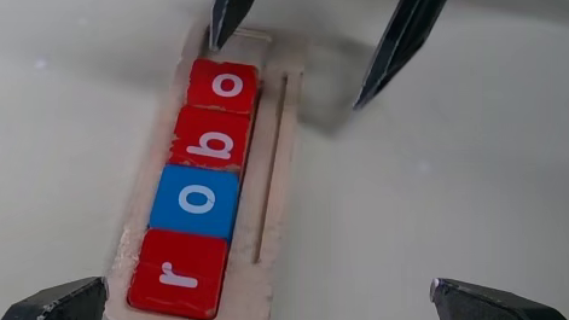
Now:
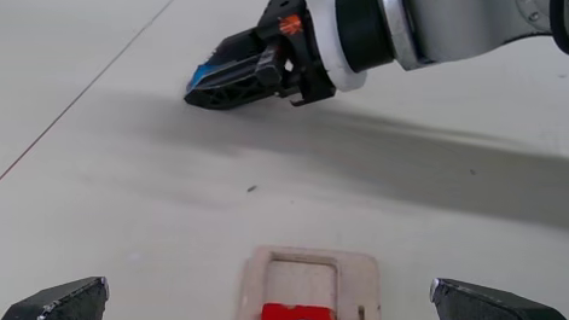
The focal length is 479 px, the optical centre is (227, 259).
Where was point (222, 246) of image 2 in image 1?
[163, 15]
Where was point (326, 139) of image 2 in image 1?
out of view
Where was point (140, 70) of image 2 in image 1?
out of view
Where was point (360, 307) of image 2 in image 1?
[285, 74]
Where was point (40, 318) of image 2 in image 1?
on the gripper
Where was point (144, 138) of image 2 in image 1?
out of view
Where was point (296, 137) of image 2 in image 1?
out of view
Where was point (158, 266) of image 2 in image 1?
[100, 27]
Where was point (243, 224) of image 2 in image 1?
out of view
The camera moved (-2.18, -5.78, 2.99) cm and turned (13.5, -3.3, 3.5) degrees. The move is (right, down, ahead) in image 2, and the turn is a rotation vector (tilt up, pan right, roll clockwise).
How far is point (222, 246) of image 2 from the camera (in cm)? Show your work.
Same point in image 1: (163, 15)
Lens distortion: small
Corrected for the turn = (163, 15) rotated by (-13.5, 3.3, -3.5) degrees = (185, 148)
Shift in y = 148 - 246 = -98 px
Pixels from centre = 148 - 259 = -111 px
Depth = (focal length * move down - pixels from centre * move ahead) / shift = (479 * (-5.78) - (-111) * 2.99) / (-98) = (-2768.62 - (-331.89)) / (-98) = -2436.73 / (-98) = 24.9 cm
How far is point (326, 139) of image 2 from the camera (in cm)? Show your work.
Same point in image 1: out of view, so can't triangulate
Depth by eye ≈ 29.5 cm
